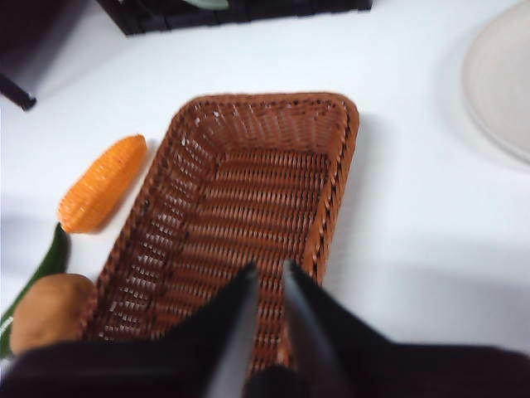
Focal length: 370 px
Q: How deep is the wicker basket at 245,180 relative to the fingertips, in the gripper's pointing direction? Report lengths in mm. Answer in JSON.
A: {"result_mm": 255}
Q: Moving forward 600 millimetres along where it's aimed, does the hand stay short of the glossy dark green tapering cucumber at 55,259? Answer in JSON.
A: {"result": false}
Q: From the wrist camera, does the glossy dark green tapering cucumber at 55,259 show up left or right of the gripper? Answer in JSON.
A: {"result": "left"}
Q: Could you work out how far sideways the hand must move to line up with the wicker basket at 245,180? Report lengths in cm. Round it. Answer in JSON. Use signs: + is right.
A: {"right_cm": -3}
